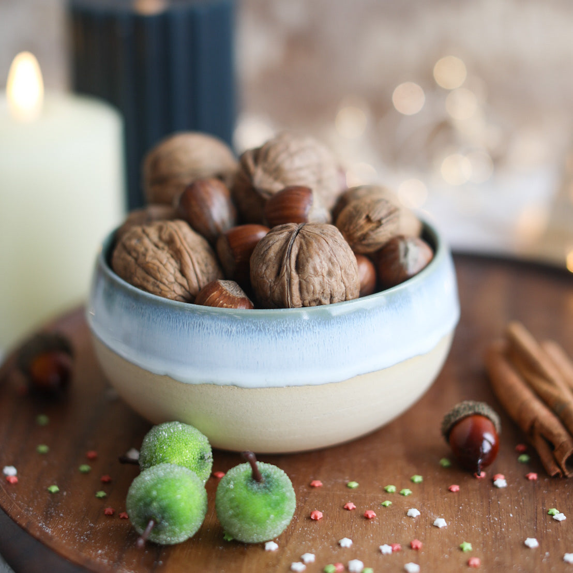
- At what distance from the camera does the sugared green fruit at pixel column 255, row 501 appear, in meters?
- Looks like 0.341 meters.
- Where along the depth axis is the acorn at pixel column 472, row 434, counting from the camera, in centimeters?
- It's about 38.2 centimeters away.
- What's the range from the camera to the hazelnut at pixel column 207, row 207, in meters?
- 0.409 meters or so.
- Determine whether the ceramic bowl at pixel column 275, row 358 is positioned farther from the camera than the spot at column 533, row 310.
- no
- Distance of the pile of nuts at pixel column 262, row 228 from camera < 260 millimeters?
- no
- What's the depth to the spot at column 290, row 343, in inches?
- It's about 14.3 inches away.
